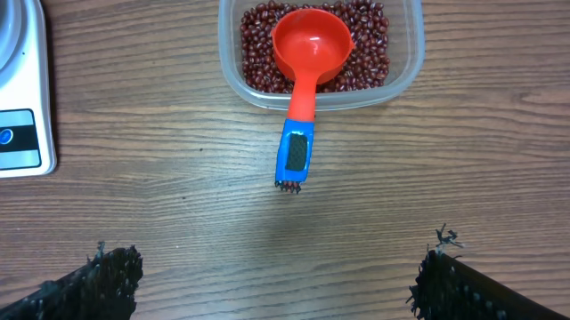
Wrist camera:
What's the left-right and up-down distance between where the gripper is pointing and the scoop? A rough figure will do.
3cm right, then 6cm up.
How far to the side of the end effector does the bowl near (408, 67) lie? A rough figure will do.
10cm right.
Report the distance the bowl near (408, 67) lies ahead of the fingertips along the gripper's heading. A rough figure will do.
17cm.
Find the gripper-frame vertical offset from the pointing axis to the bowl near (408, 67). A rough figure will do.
4cm up.
